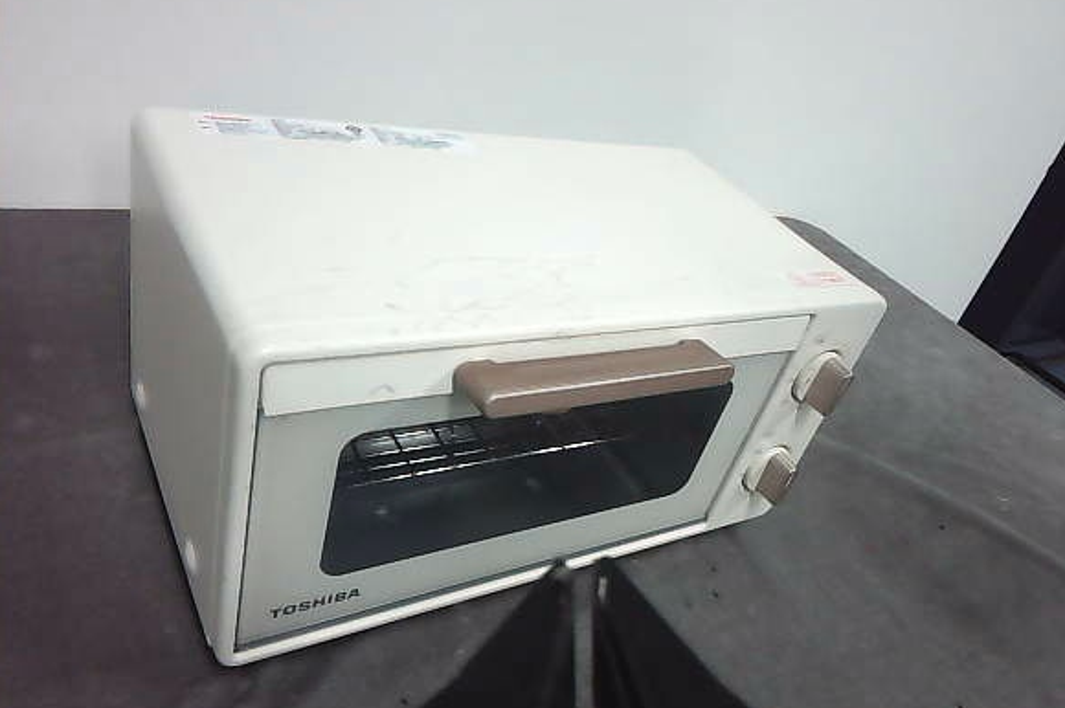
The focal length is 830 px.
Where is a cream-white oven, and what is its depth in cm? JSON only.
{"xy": [443, 364], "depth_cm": 33.0}
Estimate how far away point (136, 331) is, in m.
0.466
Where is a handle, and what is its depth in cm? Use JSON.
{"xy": [568, 382], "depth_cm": 34.1}
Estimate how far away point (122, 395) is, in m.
0.543
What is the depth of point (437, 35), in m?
0.744
